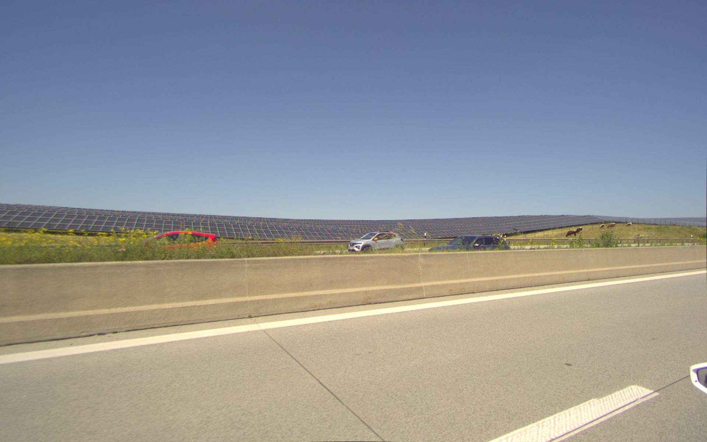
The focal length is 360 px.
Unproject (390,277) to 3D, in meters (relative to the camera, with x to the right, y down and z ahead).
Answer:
(0.69, 1.05, 7.27)

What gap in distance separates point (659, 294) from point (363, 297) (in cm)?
669

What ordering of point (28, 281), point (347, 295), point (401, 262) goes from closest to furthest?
point (28, 281)
point (347, 295)
point (401, 262)

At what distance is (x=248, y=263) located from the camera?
5.93 metres

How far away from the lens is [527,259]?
9546mm

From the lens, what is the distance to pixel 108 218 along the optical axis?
45.8 m

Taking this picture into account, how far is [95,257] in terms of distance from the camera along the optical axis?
5.29 metres

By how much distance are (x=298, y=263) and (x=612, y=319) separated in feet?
17.2

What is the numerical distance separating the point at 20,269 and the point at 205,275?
2.15 metres

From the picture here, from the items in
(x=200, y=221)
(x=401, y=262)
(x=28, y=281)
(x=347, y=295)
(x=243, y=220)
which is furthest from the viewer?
(x=243, y=220)

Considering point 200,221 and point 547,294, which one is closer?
point 547,294

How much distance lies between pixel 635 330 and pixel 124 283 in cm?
731

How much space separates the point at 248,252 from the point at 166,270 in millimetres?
1374

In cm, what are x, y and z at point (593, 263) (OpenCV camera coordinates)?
(736, 118, 1125)

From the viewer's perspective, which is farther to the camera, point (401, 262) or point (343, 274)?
point (401, 262)

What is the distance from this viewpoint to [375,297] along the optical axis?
22.9 ft

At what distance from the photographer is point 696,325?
564 centimetres

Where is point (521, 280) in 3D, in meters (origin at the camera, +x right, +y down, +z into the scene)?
(4.25, 1.40, 9.30)

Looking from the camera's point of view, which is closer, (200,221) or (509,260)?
(509,260)

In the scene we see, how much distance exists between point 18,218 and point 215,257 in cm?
4978

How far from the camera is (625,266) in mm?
12171

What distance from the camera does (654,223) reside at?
76.8 m

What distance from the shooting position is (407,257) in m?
7.57
